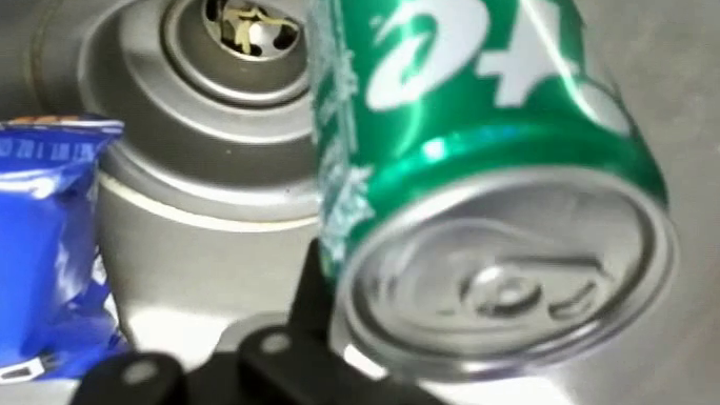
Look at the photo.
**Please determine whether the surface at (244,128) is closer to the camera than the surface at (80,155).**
No

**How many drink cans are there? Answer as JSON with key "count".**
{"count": 1}

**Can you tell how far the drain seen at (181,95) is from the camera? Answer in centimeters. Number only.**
22.5

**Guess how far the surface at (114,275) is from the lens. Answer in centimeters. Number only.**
25.7

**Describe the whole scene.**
A green drink can with white lettering is tilted close to the camera, its silver top and pull tab facing it, with dark gripper parts at the bottom edge. Behind it is a grey metal basin with a round drain that has some debris in it. A shiny blue packet sits at the left.

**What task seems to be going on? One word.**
Grasping

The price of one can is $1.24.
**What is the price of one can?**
One can costs $1.24.

